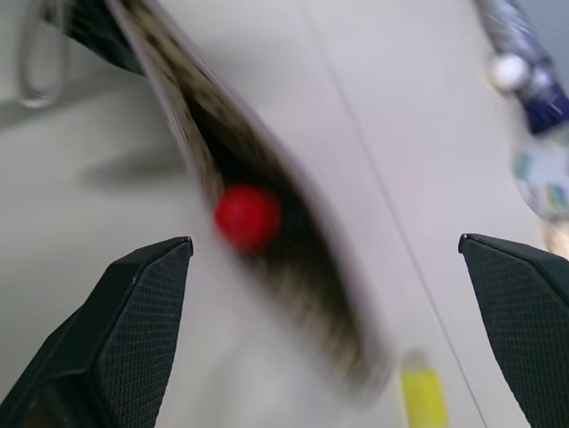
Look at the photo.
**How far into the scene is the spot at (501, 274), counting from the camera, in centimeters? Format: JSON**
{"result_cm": 8.3}

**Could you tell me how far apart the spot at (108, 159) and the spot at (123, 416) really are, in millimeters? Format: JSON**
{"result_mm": 168}

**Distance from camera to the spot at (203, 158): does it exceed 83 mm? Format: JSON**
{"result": true}

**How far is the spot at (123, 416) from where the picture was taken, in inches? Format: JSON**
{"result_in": 2.5}

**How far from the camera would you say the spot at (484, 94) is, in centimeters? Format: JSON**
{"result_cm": 46.9}

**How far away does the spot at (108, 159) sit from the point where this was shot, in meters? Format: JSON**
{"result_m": 0.205}

